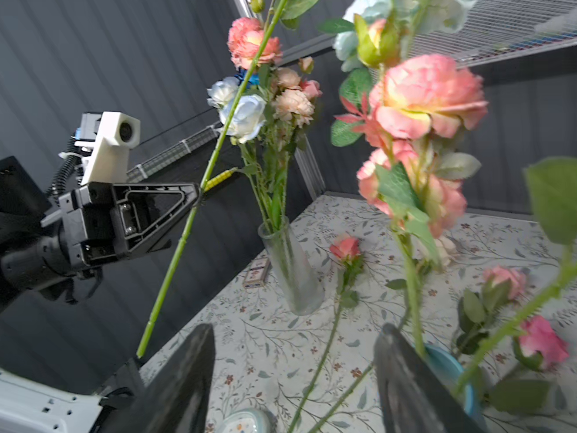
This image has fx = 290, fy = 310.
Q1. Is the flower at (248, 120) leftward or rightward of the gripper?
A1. left

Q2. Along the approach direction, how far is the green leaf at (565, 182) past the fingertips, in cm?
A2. 4.8cm

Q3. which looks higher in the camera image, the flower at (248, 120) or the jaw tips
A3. the flower at (248, 120)

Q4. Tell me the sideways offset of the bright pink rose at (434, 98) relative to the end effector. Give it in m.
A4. right 0.089m

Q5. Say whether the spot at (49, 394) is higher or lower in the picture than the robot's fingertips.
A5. lower

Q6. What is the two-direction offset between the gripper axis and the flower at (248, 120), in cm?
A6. left 6.5cm, down 4.2cm

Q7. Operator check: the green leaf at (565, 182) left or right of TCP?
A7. right

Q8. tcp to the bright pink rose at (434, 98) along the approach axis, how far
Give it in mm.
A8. 120mm

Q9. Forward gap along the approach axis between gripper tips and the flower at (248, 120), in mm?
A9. 357mm

